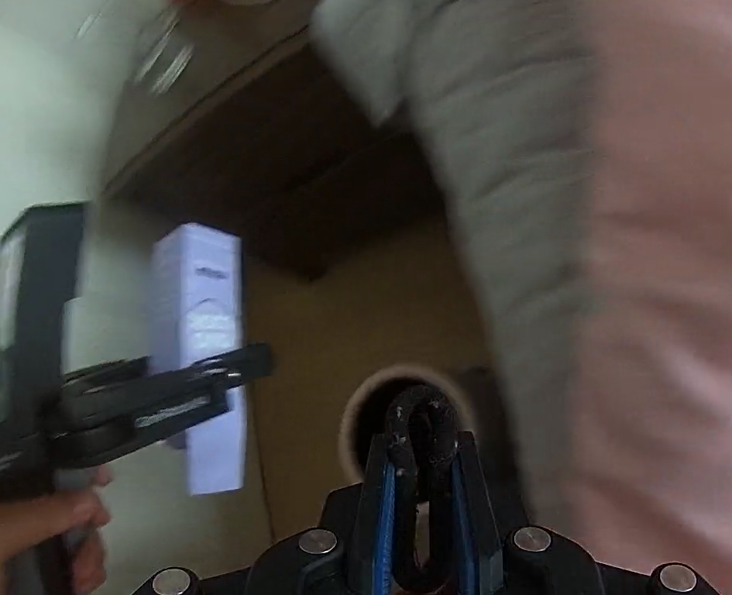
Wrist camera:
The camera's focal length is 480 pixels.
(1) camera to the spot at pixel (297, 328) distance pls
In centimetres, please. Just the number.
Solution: 94.9
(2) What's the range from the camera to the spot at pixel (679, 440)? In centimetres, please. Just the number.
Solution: 13.0
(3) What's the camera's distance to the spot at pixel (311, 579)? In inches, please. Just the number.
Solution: 2.6
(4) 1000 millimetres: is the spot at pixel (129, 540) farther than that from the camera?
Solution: No
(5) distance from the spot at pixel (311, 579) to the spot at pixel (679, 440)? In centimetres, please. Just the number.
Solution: 13.1
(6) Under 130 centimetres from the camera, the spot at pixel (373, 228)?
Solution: Yes
